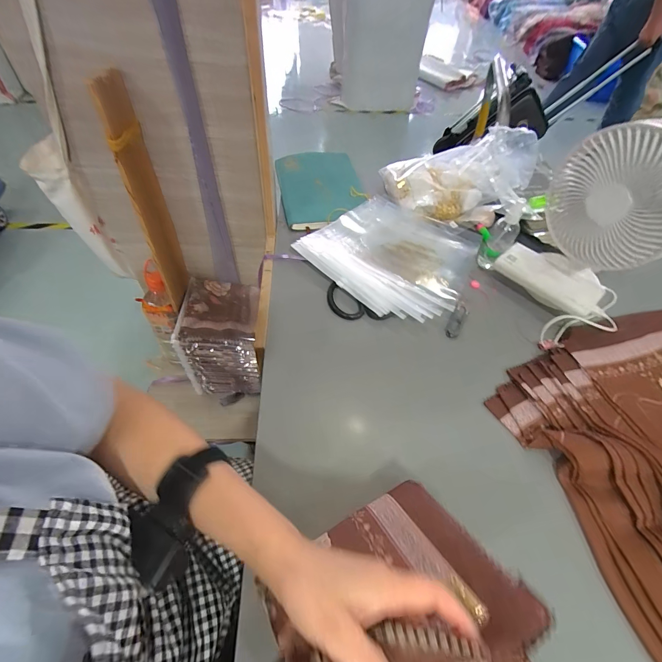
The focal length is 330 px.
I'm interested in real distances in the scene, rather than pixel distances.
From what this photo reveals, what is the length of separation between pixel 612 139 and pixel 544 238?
22.6 cm

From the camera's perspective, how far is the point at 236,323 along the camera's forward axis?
2.535 feet

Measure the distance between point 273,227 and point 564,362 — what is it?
0.54 meters

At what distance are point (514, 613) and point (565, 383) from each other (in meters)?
0.34

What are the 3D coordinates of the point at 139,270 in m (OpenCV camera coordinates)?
(-0.465, -0.147, 0.812)

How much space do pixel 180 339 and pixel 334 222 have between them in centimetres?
40.5

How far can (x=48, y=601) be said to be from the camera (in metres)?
0.19

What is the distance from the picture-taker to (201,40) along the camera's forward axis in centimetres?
47.4

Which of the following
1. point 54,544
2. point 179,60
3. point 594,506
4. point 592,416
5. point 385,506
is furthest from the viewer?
point 179,60

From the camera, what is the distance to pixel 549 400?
455mm

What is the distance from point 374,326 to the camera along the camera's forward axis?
1.807 ft

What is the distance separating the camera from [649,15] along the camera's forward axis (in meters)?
1.72

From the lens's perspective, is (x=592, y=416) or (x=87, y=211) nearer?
(x=592, y=416)

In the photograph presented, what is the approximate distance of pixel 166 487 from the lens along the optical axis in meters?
0.29

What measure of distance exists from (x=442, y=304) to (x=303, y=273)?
24.4 cm

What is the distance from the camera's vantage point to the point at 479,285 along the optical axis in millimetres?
600

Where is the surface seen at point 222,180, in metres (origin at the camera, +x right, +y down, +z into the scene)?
(-0.211, -0.292, 0.650)

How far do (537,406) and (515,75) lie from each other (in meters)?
2.10

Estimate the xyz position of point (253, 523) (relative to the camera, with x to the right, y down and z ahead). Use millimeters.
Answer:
(-60, 150, 261)

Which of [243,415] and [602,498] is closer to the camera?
[602,498]

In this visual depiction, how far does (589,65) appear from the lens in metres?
1.91

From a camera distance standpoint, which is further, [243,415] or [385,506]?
[243,415]

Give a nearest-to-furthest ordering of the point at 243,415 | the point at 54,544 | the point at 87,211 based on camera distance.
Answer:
the point at 54,544
the point at 87,211
the point at 243,415
